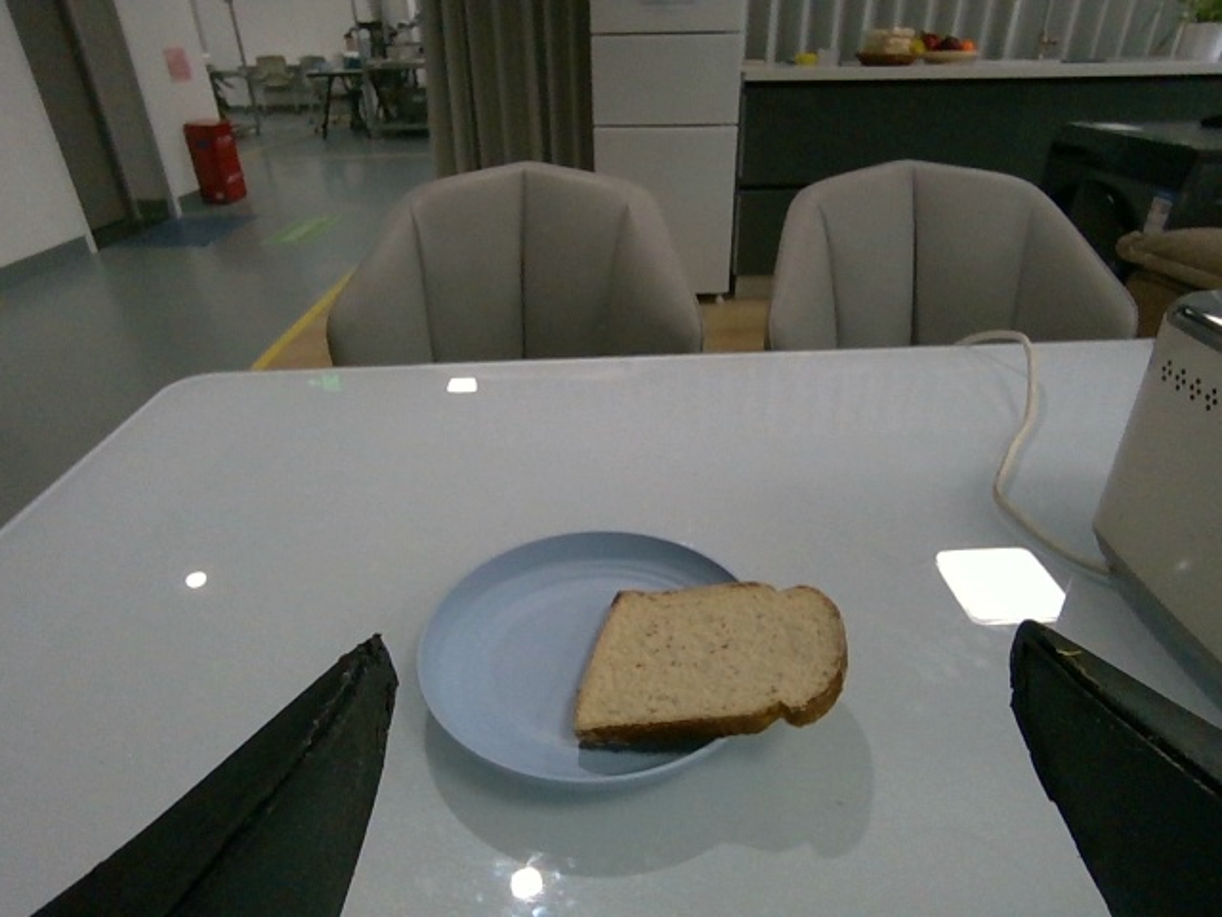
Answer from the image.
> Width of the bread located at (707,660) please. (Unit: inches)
5.4 inches
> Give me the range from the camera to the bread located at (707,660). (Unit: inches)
15.7 inches
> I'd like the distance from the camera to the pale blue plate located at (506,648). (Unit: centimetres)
45.2 centimetres
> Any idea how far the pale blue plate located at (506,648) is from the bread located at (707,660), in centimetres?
12.4 centimetres
